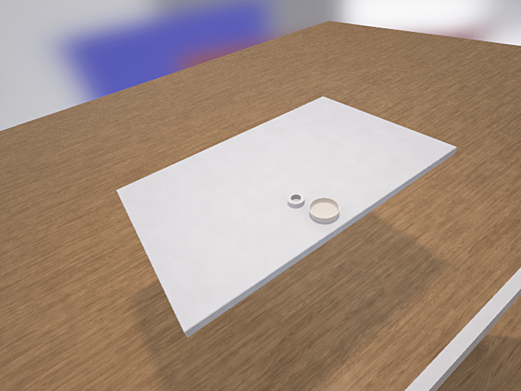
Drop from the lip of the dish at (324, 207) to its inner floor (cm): 1.8
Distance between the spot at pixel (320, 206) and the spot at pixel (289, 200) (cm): 9.5
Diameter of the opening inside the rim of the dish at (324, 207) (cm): 8.3
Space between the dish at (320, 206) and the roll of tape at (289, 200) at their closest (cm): 2.6
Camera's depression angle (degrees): 41
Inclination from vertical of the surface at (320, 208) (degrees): 90
